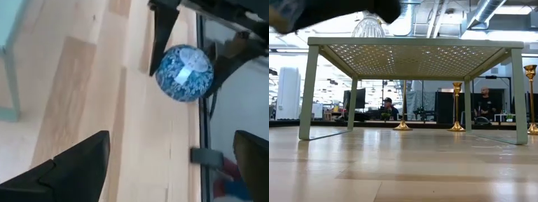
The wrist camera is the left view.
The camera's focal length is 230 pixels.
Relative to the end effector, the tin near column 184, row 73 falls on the right.
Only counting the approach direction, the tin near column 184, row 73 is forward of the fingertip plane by 134 millimetres.
